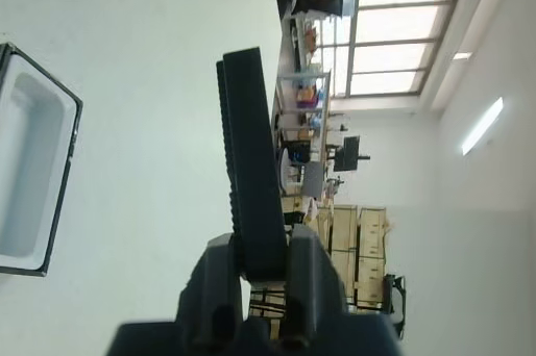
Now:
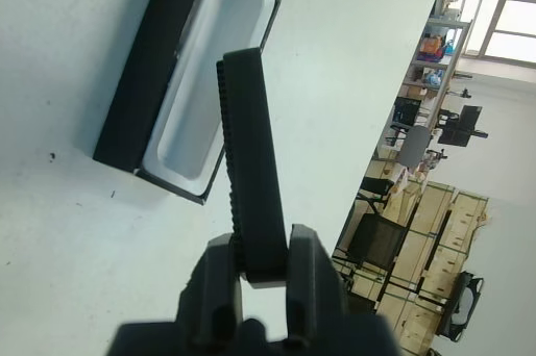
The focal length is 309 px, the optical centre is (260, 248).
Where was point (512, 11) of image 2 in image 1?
[361, 56]
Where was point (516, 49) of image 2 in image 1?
[373, 85]
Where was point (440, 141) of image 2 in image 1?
[335, 169]
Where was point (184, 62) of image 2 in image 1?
out of view
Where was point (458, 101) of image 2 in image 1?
[338, 135]
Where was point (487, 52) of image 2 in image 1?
[351, 92]
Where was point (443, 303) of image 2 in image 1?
[380, 307]
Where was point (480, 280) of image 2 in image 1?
[402, 278]
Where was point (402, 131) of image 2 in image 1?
[302, 168]
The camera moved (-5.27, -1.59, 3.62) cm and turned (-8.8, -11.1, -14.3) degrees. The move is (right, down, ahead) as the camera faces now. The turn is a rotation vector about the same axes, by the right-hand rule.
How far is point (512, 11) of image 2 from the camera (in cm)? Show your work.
In image 1: (361, 56)
Lens distortion: too large to triangulate
Depth ≈ 370.6 cm
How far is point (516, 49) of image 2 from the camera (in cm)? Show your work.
In image 1: (373, 85)
Lens distortion: too large to triangulate
Depth ≈ 401.4 cm
